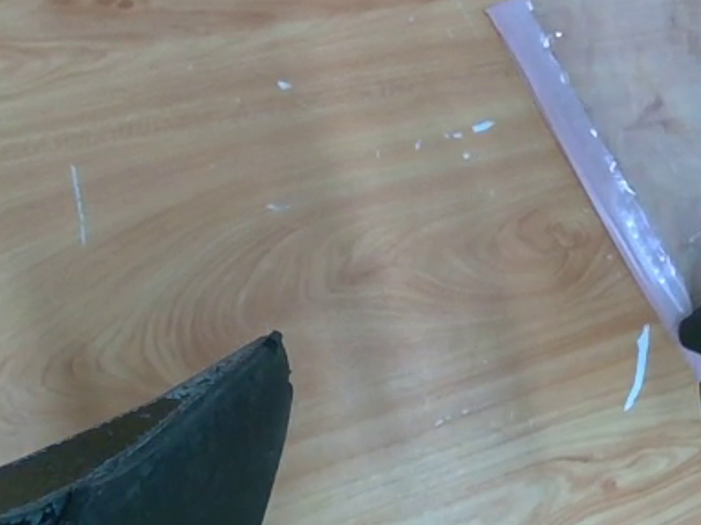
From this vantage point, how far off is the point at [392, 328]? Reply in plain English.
The point at [392, 328] sits 260 mm from the camera.
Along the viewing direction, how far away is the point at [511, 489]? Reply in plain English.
The distance from the camera to the point at [511, 489] is 263 mm.
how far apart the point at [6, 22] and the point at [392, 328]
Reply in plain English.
The distance of the point at [6, 22] from the point at [392, 328] is about 141 mm.
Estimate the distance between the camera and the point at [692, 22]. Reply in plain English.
Along the camera's viewing axis, the point at [692, 22] is 314 mm out.
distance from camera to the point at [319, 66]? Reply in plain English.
The z-distance from the camera to the point at [319, 66] is 266 mm.
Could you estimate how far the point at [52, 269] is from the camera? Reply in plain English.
The z-distance from the camera to the point at [52, 269] is 237 mm.
